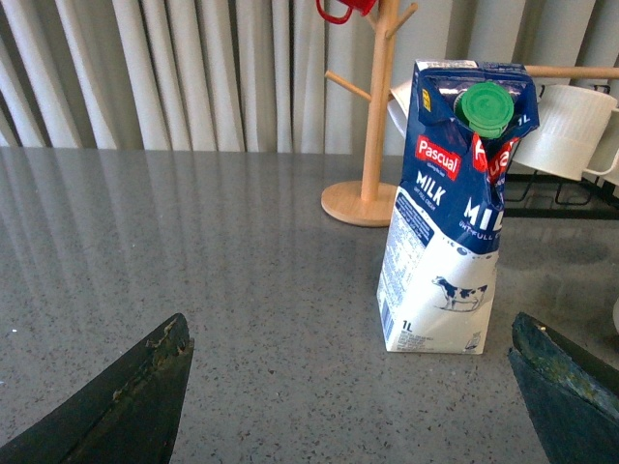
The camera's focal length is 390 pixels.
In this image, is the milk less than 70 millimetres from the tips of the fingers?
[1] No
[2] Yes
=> 1
